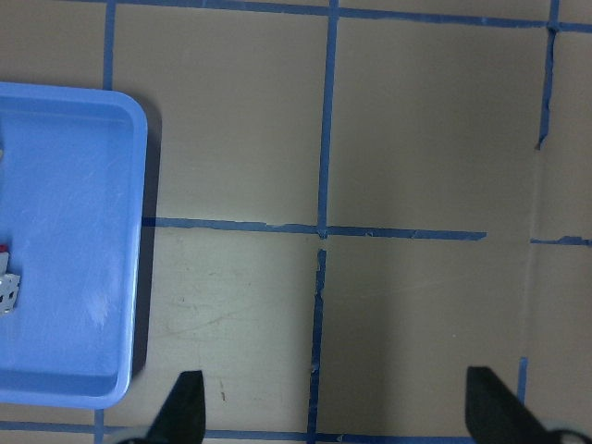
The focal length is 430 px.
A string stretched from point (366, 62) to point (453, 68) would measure ten centimetres.
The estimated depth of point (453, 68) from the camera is forty-eight centimetres.
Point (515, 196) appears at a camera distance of forty-nine centimetres.
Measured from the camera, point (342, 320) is forty-nine centimetres away.
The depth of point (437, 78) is forty-eight centimetres.
